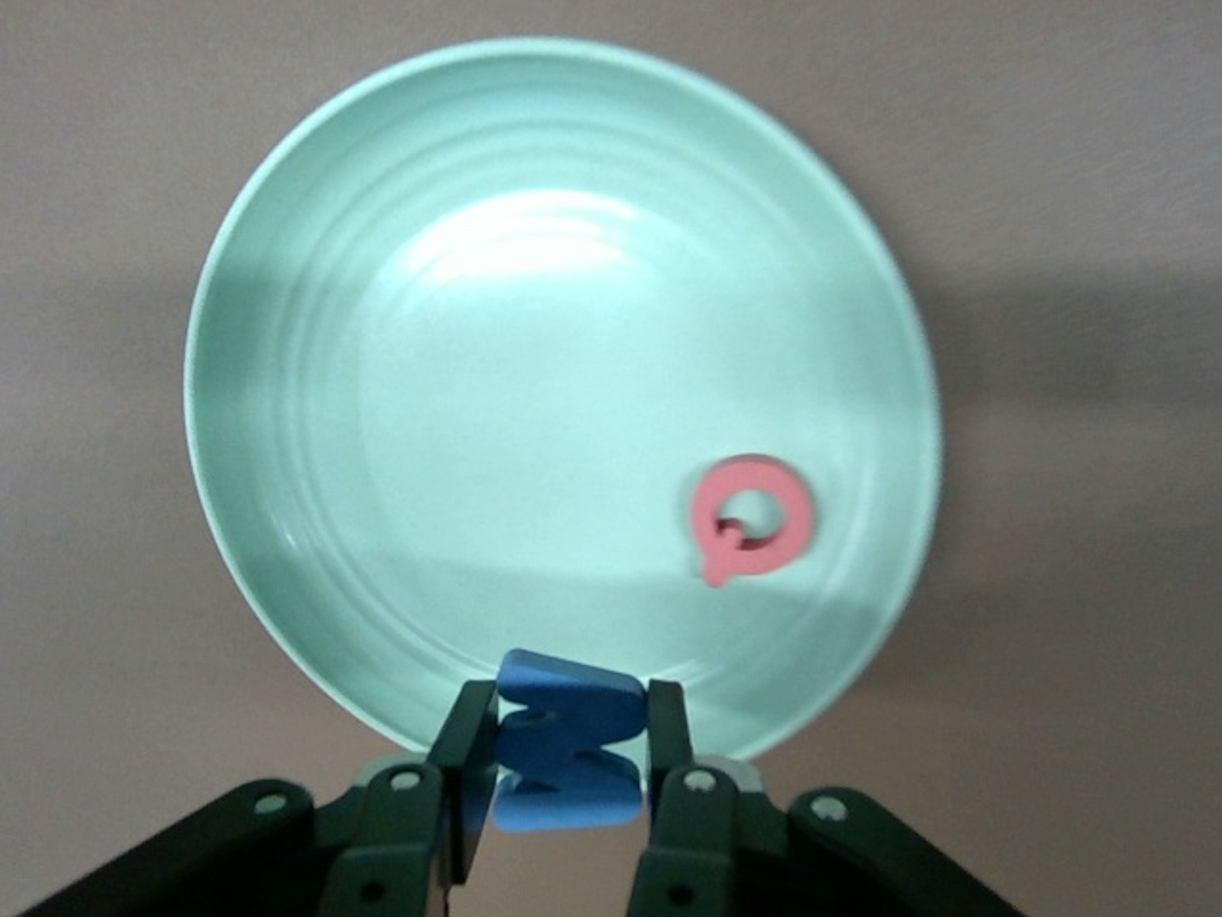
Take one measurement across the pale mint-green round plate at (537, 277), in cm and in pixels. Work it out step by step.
True span ≈ 19.3 cm
Edge pixels: (185, 385), (935, 403)
Span in the image = √((935 − 185)² + (403 − 385)²) = 750 px
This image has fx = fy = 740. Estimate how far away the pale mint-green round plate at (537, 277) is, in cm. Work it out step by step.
Depth = focal length × true span / span in the image = 740 × 19.3 / 750 = 19.0 cm
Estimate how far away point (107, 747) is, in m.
0.286
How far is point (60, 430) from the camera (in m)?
0.247
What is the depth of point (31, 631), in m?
0.275
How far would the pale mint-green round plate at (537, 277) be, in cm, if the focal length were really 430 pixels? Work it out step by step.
Depth = focal length × true span / span in the image = 430 × 19.3 / 750 = 11.1 cm
